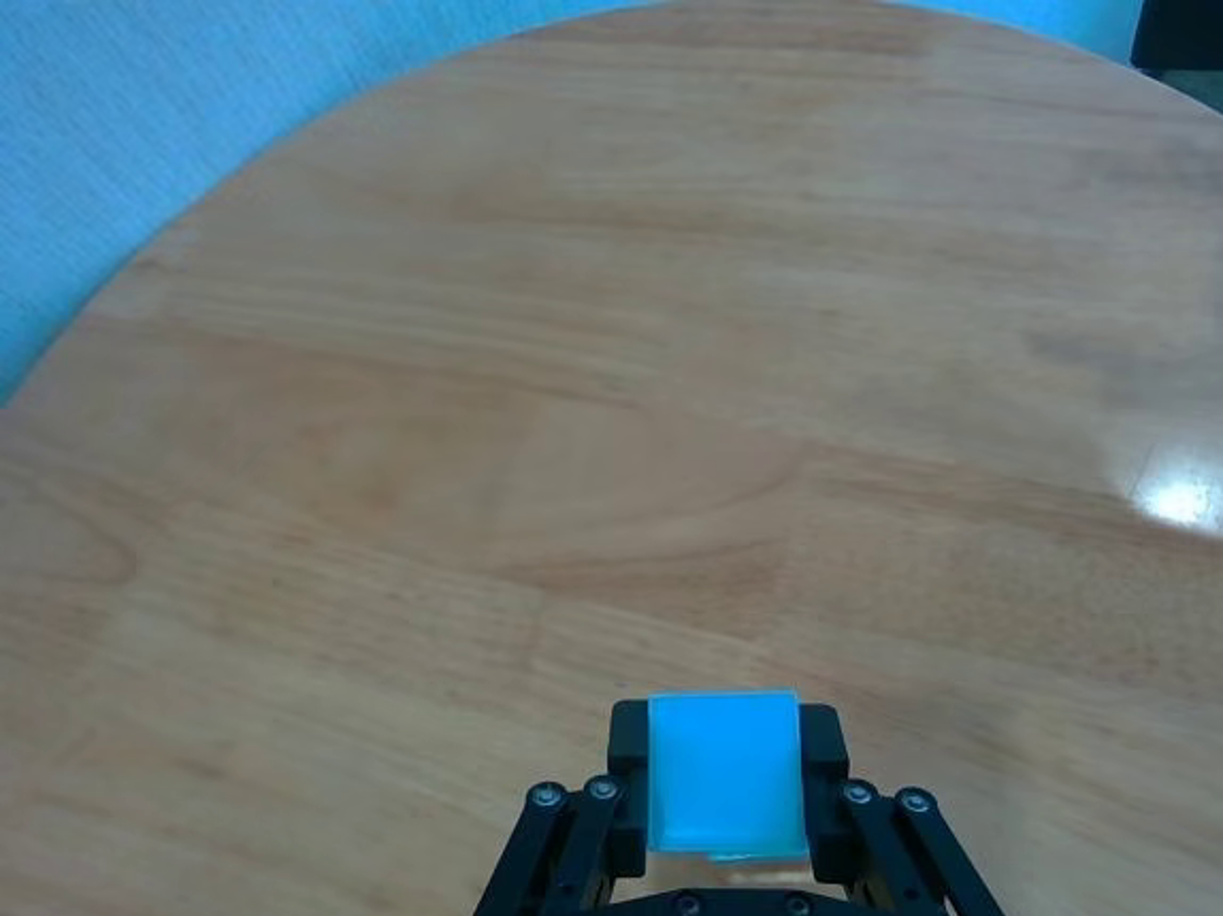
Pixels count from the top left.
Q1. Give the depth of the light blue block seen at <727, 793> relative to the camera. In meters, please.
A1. Roughly 0.157 m

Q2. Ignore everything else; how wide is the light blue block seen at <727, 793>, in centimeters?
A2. Roughly 2.8 cm

